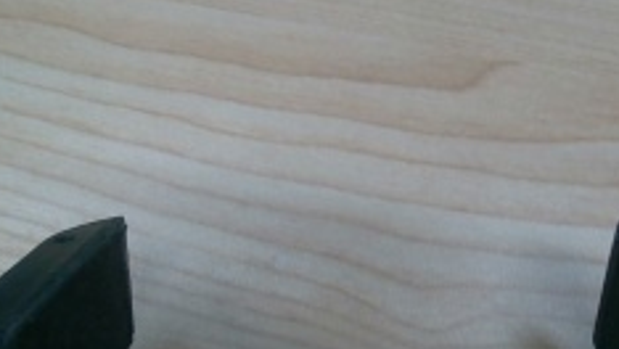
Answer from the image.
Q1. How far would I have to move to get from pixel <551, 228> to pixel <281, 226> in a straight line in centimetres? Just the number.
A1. 6

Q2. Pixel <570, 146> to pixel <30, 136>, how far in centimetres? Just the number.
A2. 12

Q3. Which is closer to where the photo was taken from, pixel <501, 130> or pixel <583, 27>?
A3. pixel <501, 130>

